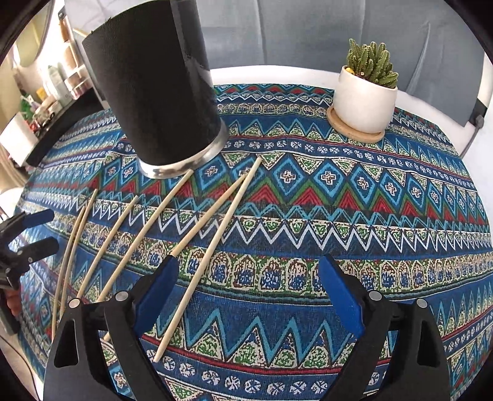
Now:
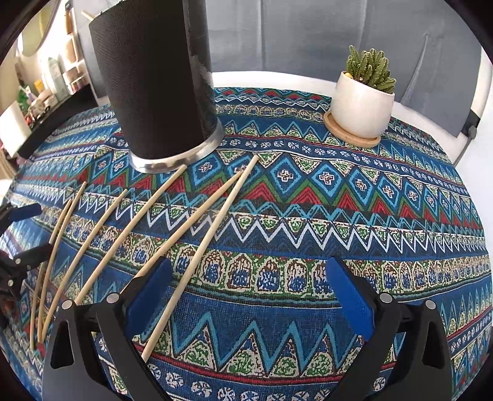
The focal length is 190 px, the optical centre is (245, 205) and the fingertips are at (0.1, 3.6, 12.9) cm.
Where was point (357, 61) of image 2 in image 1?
[358, 55]
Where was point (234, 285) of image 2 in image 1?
[240, 284]
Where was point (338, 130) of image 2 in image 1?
[341, 127]
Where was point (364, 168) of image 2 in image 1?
[366, 166]
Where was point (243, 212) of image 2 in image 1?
[248, 215]
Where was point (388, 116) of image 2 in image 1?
[391, 110]
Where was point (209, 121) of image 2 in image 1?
[212, 123]
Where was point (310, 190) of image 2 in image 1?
[312, 191]
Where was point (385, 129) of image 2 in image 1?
[389, 121]
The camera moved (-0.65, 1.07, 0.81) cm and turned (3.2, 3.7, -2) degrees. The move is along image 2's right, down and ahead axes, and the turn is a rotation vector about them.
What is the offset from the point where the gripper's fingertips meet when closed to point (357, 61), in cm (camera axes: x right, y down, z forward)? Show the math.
Match in image 1: (358, 55)
Lens distortion: too large to triangulate
Depth by eye: about 13.7 cm
Right of the camera: about 12.5 cm
Down from the camera: about -16.1 cm
Offset = (right, down, depth) - fingertips = (12.5, -16.1, 13.7) - (0.1, 3.6, 12.9) = (12.4, -19.7, 0.8) cm
Is that point where the fingertips would close? no
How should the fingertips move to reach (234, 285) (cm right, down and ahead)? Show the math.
Match in image 1: (240, 284)
Lens distortion: small
Without the rotation = (240, 284) rotated by (-3.2, -3.7, 2) degrees = (224, 297)
Shift in y = 297 - 285 = 12 px
Pixels from centre = 297 - 205 = 92 px
Depth = (focal length * move down - pixels from centre * move ahead) / shift = (190 * 1.07 - 92 * 0.81) / 12 = (203.3 - 74.52) / 12 = 128.78 / 12 = 10.7 cm
Right of the camera: about -0.7 cm
Down from the camera: about 4.8 cm
Offset = (right, down, depth) - fingertips = (-0.7, 4.8, 10.7) - (0.1, 3.6, 12.9) = (-0.8, 1.2, -2.2) cm
Is that point where the fingertips would close? yes
